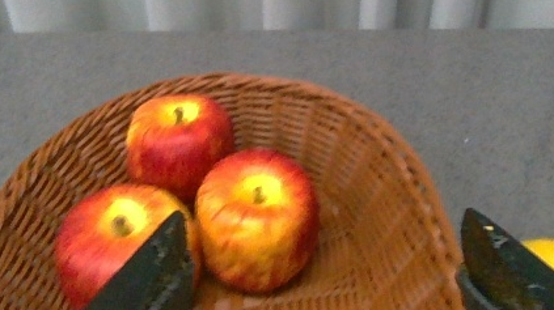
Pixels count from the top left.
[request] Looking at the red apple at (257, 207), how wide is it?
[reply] 6.1cm.
